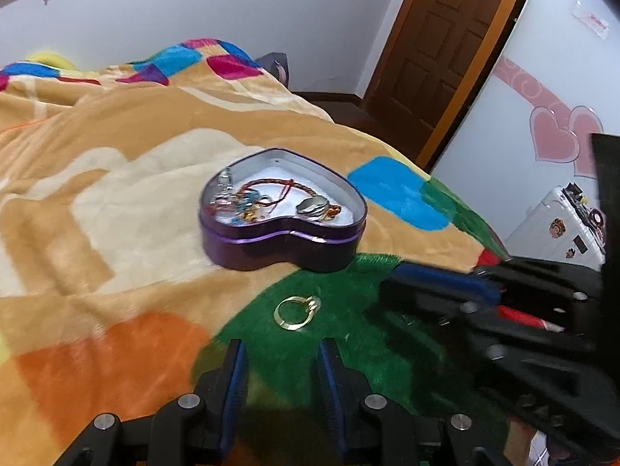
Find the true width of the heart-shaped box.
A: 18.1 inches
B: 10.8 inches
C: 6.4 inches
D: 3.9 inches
D: 3.9 inches
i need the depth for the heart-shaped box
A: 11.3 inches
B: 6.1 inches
B: 6.1 inches
